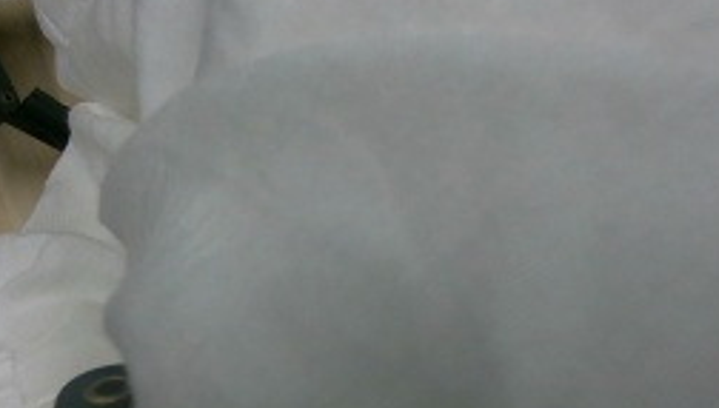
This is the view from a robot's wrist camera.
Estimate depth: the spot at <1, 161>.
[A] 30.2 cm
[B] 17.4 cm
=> [A]
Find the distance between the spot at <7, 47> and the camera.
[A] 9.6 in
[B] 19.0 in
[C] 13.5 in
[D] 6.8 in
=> [C]
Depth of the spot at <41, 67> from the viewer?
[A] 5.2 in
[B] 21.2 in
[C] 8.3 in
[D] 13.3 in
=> [D]
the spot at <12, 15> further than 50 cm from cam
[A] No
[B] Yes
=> [A]
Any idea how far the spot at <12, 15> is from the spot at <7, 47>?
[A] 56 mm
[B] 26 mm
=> [B]
